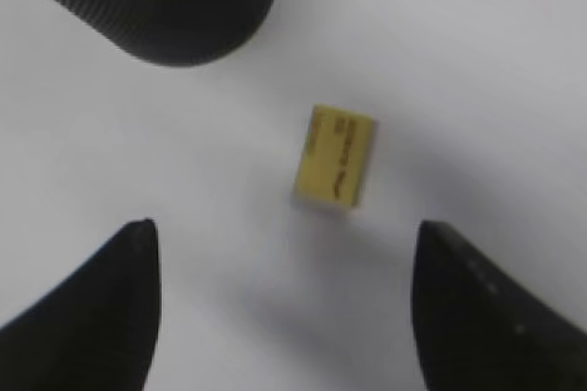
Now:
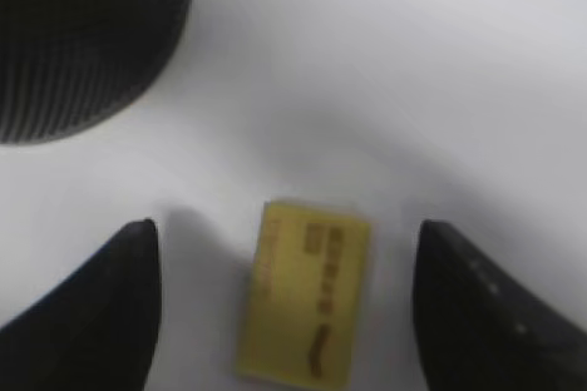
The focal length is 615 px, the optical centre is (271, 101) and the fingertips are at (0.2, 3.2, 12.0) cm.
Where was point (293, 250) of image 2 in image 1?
[328, 130]
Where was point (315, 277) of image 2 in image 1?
[339, 146]
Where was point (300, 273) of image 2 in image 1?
[331, 143]
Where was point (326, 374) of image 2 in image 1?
[342, 196]
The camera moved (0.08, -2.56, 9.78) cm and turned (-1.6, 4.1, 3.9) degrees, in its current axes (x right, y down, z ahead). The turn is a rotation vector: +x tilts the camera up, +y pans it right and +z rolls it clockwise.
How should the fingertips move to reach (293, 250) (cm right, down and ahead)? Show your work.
Match in image 1: (328, 130)
Lens distortion: small
With the camera's turn undone = (328, 130) rotated by (1.6, -4.1, -3.9) degrees = (285, 110)
Parallax in y = 110 - 250 = -140 px
Pixels from centre = 110 - 101 = 9 px
Depth = (focal length · move down - pixels from centre · move ahead) / parallax = (615 · (-2.56) - 9 · 9.78) / (-140) = (-1574.4 - 88.02) / (-140) = -1662.42 / (-140) = 11.9 cm
Right of the camera = (x - centre x) · depth / focal length = (293 - 271) · 11.9 / 615 = 0.4 cm
Down from the camera = (y - centre y) · depth / focal length = (250 - 101) · 11.9 / 615 = 2.9 cm
From the fingertips = (right, down, depth) - fingertips = (0.4, 2.9, 11.9) - (0.2, 3.2, 12.0) = (0.2, -0.3, -0.1) cm
Is that point where the fingertips would close? yes
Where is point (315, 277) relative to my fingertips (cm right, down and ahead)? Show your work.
Match in image 1: (339, 146)
Lens distortion: small
With the camera's turn undone = (339, 146) rotated by (1.6, -4.1, -3.9) degrees = (297, 125)
Parallax in y = 125 - 277 = -152 px
Pixels from centre = 125 - 101 = 24 px
Depth = (focal length · move down - pixels from centre · move ahead) / parallax = (615 · (-2.56) - 24 · 9.78) / (-152) = (-1574.4 - 234.72) / (-152) = -1809.12 / (-152) = 11.9 cm
Right of the camera = (x - centre x) · depth / focal length = (315 - 271) · 11.9 / 615 = 0.9 cm
Down from the camera = (y - centre y) · depth / focal length = (277 - 101) · 11.9 / 615 = 3.4 cm
From the fingertips = (right, down, depth) - fingertips = (0.9, 3.4, 11.9) - (0.2, 3.2, 12.0) = (0.7, 0.2, -0.1) cm
Is that point where the fingertips would close? yes
